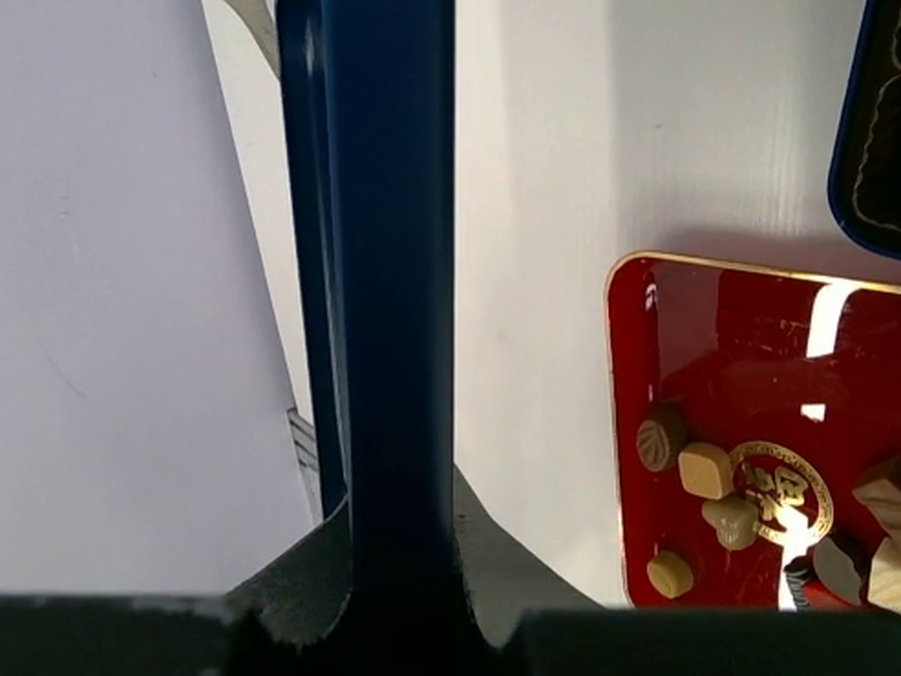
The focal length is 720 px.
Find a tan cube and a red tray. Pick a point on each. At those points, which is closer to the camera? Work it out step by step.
Tan cube: pixel (706, 470), depth ≈ 35.2 cm
Red tray: pixel (816, 375), depth ≈ 29.8 cm
Comparison: 29.8 < 35.2
Closer: red tray
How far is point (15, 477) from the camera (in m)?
0.711
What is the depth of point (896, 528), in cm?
27.9
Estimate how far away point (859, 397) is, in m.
0.286
